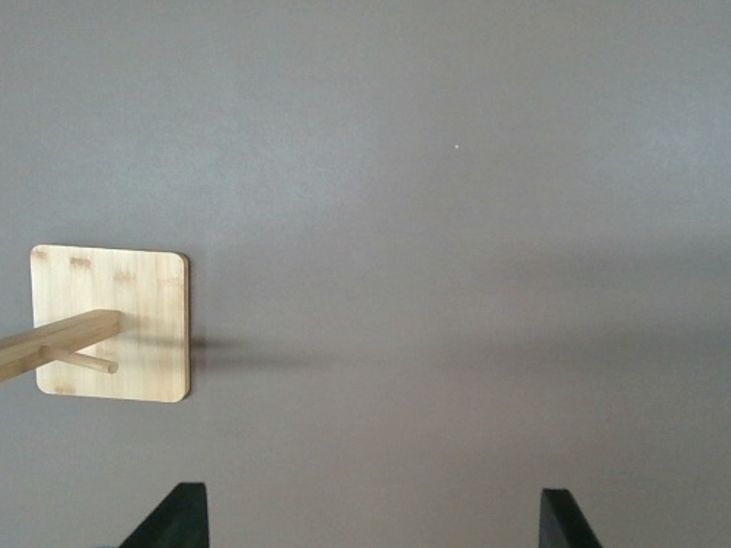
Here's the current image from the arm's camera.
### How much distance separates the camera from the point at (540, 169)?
56.0 centimetres

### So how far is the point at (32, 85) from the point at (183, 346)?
30.0 centimetres

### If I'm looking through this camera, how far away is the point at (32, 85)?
60.2 centimetres

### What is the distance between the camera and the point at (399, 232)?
57.9 centimetres

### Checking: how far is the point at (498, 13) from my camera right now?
55.0 centimetres

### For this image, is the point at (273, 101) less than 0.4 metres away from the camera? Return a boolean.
False

